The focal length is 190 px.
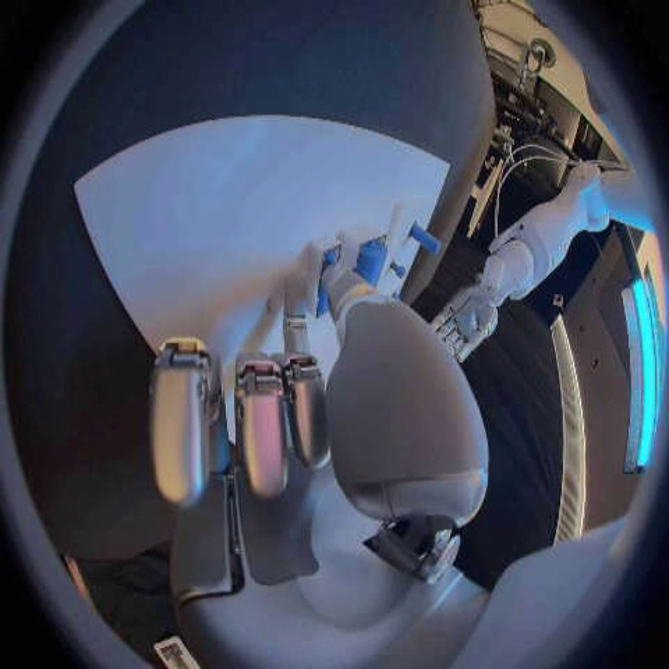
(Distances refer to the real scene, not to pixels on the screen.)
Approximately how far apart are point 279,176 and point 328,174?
3.6 cm

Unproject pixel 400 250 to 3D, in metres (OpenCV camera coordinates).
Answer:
(0.100, -0.094, 0.245)

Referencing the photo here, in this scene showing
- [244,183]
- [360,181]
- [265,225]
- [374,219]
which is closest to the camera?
[244,183]

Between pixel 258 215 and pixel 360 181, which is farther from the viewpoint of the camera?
pixel 360 181

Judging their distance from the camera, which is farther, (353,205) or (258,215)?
(353,205)

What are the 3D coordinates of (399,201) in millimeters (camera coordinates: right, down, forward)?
(76, -117, 180)

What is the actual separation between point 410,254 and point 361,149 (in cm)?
22.7

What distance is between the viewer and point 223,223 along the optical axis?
0.254ft

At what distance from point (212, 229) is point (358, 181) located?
0.108 meters

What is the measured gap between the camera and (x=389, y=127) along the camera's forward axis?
0.113 meters

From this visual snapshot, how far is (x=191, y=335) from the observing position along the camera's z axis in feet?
0.306

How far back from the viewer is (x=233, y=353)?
0.129m

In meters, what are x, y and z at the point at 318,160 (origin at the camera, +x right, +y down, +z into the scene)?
(-0.007, -0.083, 0.094)

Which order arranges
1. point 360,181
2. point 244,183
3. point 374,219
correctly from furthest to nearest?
point 374,219, point 360,181, point 244,183

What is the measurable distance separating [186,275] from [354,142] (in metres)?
0.123

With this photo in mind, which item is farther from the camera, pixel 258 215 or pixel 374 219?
pixel 374 219

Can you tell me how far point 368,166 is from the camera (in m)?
0.123

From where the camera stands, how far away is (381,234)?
0.512 ft

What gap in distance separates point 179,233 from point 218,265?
2.6 cm

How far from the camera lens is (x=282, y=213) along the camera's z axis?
0.100 m

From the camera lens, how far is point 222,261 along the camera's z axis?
88 mm

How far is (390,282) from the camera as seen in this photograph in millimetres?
288

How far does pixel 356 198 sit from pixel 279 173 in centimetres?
7.2
